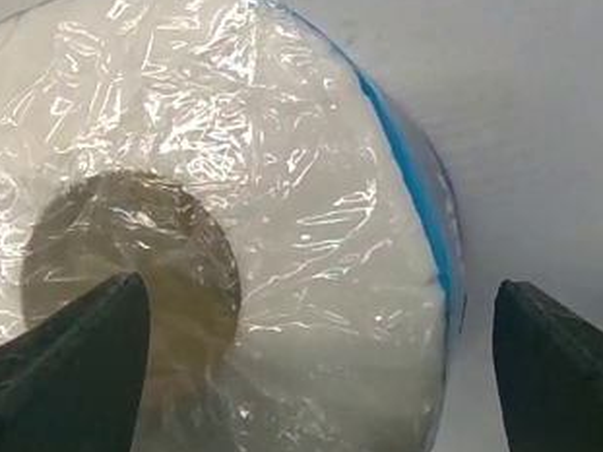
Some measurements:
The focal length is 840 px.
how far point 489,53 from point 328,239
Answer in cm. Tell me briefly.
Measured in 3D, the distance from point 489,53 to point 328,239 is 12.7 centimetres.
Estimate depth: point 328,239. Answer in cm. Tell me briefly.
In this image, the depth of point 328,239 is roughly 13.3 centimetres.
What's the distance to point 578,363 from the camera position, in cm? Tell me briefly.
Point 578,363 lies at roughly 10.1 centimetres from the camera.
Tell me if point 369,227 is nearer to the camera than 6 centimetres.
no
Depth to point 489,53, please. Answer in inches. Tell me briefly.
Point 489,53 is at a depth of 9.4 inches.
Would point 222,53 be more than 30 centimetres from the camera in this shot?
no
